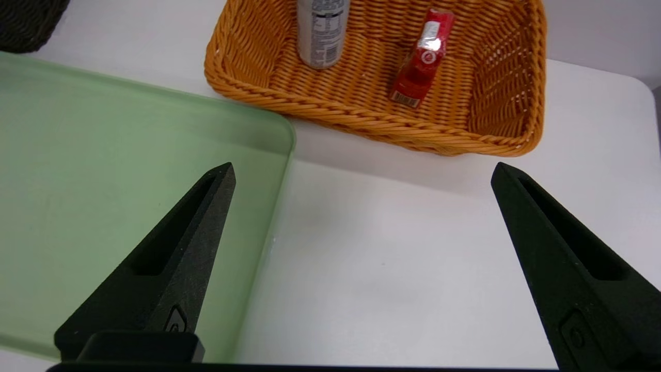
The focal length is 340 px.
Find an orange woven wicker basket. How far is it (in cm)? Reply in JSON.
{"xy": [478, 117], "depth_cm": 35.4}
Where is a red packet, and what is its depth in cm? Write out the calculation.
Location: (416, 74)
Edges: (411, 51), (439, 63)
Size in pixels = √((439 - 411)² + (63 - 51)²) = 30 px
Physical size ≈ 2.6 cm
Depth = focal length · physical size / size in pixels = 340 · 2.6 / 30 = 29.5 cm
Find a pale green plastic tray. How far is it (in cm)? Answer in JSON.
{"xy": [113, 141], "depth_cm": 34.7}
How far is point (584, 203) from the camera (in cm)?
35.5
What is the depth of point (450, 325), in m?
0.31
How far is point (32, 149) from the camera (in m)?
0.34
